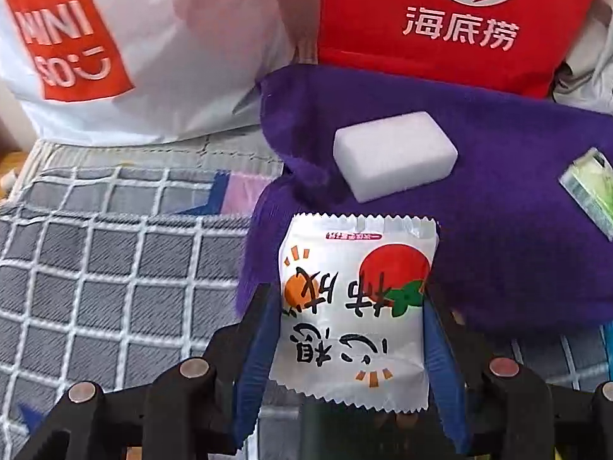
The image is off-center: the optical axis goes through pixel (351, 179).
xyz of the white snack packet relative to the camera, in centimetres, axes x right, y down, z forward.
(0.1, 2.5, 12.2)
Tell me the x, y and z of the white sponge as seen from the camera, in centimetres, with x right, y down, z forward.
(3.2, -2.9, 26.8)
